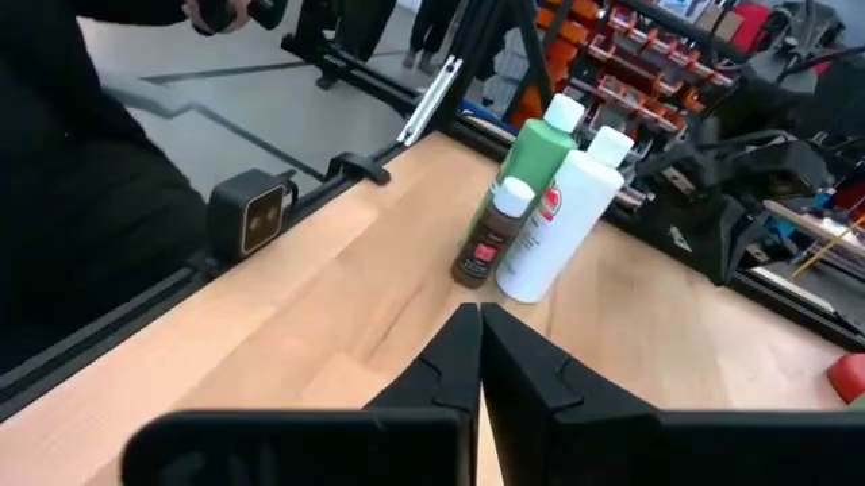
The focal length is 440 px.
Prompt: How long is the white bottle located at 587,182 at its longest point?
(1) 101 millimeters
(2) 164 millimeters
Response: 2

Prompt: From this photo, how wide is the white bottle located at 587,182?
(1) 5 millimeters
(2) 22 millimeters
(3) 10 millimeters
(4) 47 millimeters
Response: 4

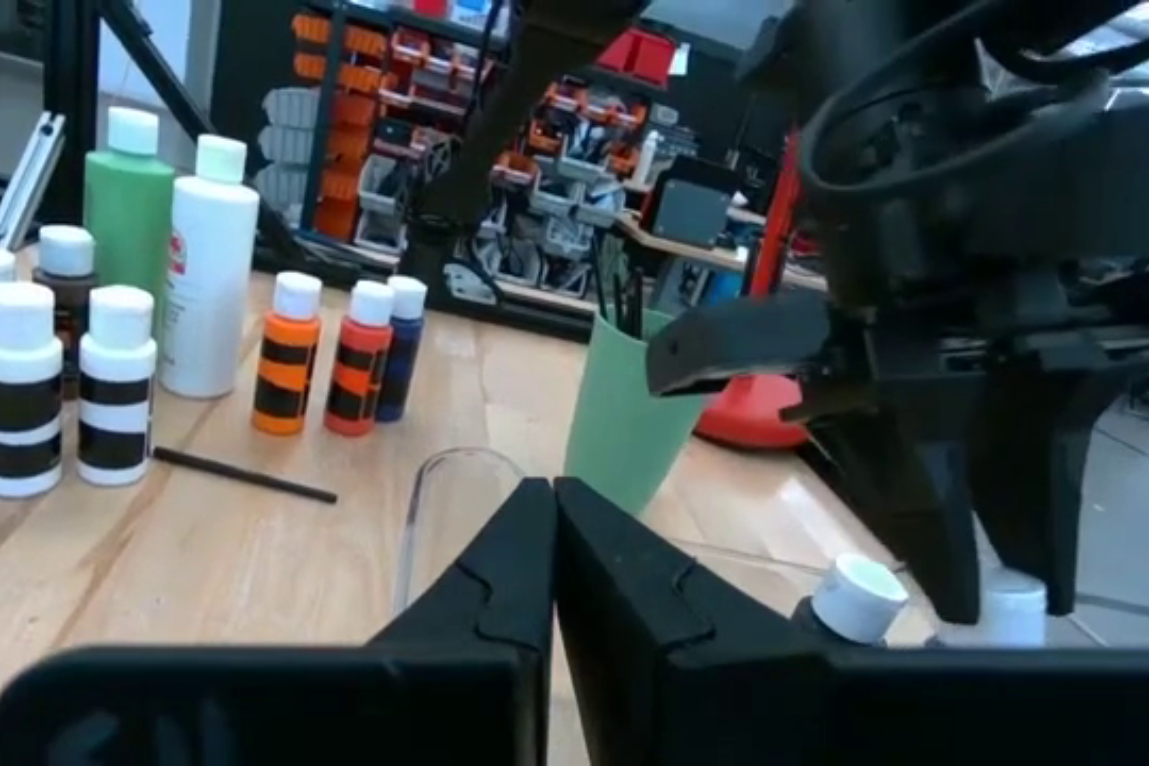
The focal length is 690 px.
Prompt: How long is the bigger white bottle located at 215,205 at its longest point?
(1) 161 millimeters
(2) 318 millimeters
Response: 1

